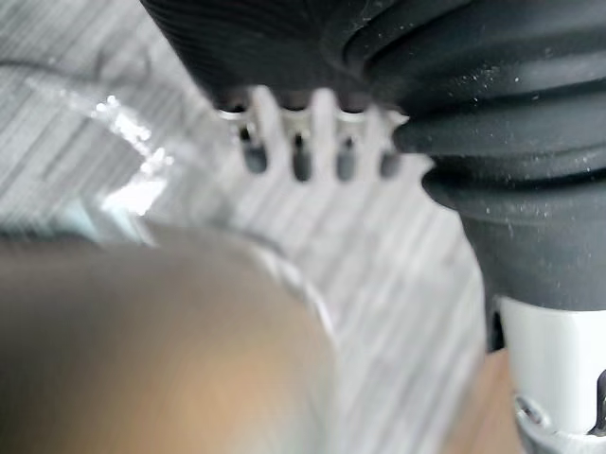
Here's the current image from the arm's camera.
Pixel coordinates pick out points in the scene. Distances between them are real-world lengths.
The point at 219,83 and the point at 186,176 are fifty centimetres apart.
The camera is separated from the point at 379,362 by seventy-one centimetres.
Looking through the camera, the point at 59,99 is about forty-seven centimetres away.
